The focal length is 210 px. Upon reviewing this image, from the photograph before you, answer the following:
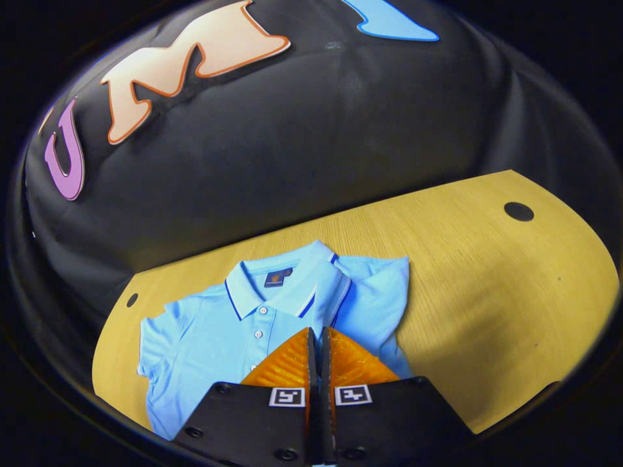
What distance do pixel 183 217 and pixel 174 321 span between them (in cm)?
22.2

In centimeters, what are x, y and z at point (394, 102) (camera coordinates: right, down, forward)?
(12.9, -24.0, 24.8)

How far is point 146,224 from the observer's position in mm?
344

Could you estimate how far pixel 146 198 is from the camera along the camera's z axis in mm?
312

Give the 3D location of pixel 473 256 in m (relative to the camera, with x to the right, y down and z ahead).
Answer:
(0.199, 0.031, 0.196)

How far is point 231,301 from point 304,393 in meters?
0.224

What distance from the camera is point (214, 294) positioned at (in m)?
0.286

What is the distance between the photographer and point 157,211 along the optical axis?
1.109ft

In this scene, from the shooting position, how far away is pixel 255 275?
29.8 centimetres

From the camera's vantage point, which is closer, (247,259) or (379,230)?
(379,230)

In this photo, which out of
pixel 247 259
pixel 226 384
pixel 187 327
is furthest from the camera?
pixel 247 259

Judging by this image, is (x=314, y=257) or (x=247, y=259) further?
(x=247, y=259)

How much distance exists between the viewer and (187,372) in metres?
0.165

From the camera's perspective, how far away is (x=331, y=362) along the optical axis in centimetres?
9.3

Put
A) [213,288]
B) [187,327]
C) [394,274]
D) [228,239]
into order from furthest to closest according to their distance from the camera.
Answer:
1. [228,239]
2. [213,288]
3. [187,327]
4. [394,274]

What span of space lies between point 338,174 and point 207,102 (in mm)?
256

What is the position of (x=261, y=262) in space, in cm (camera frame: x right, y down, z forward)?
(-8.0, 5.2, 32.0)

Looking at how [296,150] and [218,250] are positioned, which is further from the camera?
[218,250]

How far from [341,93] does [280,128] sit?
0.113 meters

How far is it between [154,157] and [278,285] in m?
0.332

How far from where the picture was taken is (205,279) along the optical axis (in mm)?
340

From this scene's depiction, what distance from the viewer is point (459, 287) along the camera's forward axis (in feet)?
0.573

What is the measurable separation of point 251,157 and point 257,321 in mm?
266
